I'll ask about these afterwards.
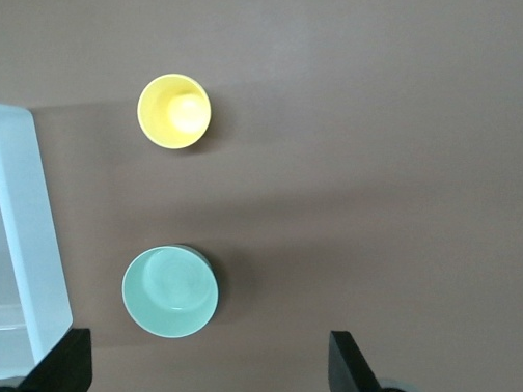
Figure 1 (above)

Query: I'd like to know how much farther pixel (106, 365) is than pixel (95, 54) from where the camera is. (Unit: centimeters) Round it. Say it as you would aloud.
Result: nine centimetres
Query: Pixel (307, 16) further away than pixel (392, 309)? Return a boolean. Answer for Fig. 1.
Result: false
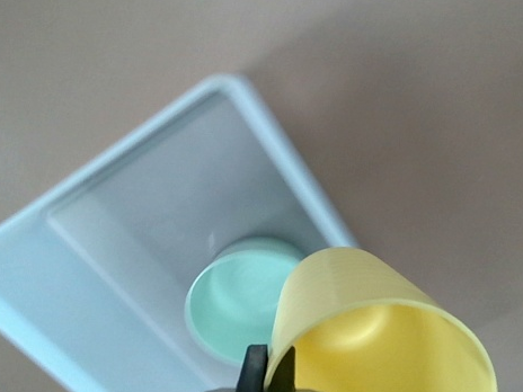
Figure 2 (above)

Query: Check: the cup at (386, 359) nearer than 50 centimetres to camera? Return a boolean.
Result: true
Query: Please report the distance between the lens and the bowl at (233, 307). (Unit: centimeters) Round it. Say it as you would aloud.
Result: forty-two centimetres
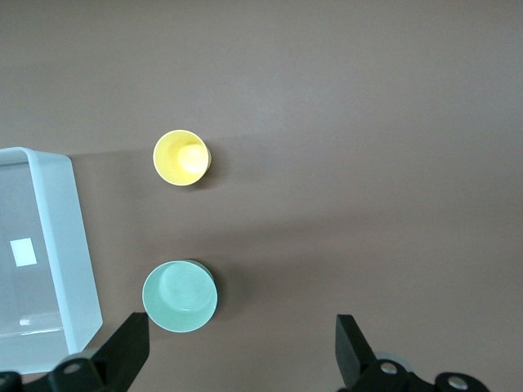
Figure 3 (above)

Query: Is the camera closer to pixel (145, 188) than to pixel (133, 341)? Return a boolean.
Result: false
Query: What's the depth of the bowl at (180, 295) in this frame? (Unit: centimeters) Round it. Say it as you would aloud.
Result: fifty-four centimetres
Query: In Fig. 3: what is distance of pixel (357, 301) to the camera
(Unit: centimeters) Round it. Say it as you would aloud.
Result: fifty-four centimetres
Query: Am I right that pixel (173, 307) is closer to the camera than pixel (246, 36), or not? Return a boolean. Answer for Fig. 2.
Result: false
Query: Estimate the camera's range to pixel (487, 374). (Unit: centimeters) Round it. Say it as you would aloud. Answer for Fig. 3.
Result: fifty-six centimetres
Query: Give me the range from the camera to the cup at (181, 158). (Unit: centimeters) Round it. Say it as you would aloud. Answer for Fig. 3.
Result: fifty-one centimetres
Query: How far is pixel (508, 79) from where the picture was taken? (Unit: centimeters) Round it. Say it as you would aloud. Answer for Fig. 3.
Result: forty-nine centimetres
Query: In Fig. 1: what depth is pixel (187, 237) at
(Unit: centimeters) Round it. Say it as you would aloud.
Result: fifty-two centimetres
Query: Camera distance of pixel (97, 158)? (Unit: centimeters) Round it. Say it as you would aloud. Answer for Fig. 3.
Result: fifty-two centimetres
